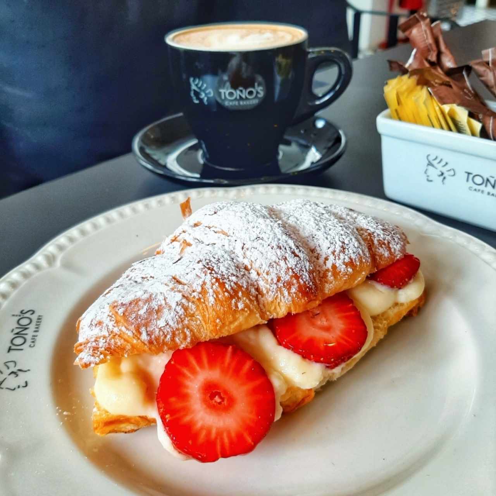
breadth of the coffee cup seen at column 248, row 88: 91 millimetres.
length of the saucer seen at column 190, row 166: 135 millimetres.
the croissant seen at column 238, row 283 length estimate: 157 millimetres.
the saucer seen at column 190, row 166 ↔ the croissant seen at column 238, row 283 distance: 163 millimetres.
closer: the croissant seen at column 238, row 283 or the saucer seen at column 190, row 166: The croissant.
camera-to-coffee cup seen at column 248, row 88 distance: 447 millimetres.
